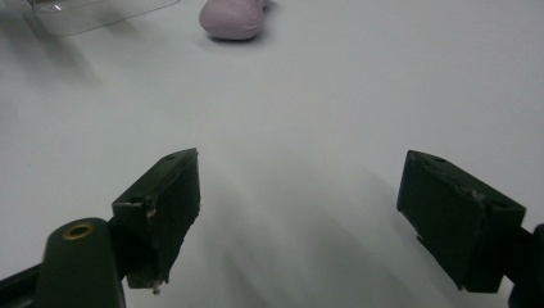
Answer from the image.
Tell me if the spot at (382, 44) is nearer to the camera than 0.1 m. No.
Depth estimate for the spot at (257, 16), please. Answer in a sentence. The depth of the spot at (257, 16) is 0.22 m.
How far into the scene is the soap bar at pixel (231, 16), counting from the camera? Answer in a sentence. Looking through the camera, the soap bar at pixel (231, 16) is about 0.21 m away.
